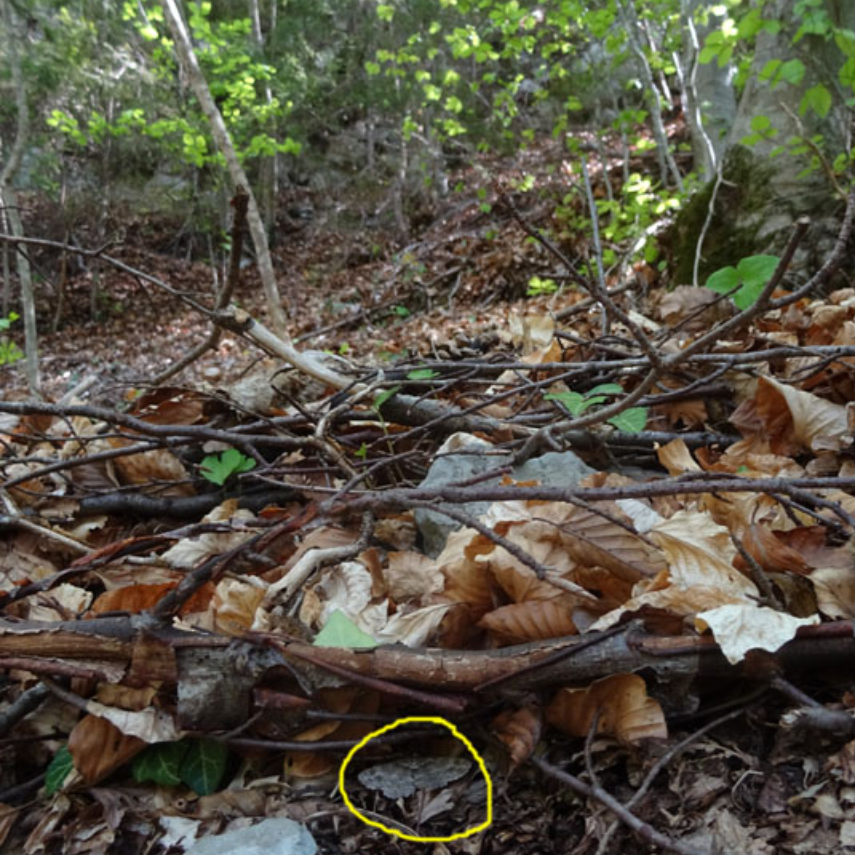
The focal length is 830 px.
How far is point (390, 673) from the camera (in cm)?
45.5
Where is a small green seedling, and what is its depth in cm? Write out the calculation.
Pixel: (182, 764)
Endpoints: (130, 766), (226, 764)
Size in pixels = sqrt((226 - 130)^2 + (766 - 764)^2) = 96 px
Physical size: about 5.6 cm
Distance from the camera = focal length * physical size / size in pixels = 830 * 5.6 / 96 = 48.4 cm
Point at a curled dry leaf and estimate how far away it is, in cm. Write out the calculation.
Pixel: (750, 628)
Endpoints: (697, 625), (817, 624)
Size in pixels = sqrt((817 - 697)^2 + (625 - 624)^2) = 120 px
Physical size: about 6.1 cm
Distance from the camera = focal length * physical size / size in pixels = 830 * 6.1 / 120 = 42.2 cm
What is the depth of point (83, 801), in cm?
48.3
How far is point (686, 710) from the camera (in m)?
0.438
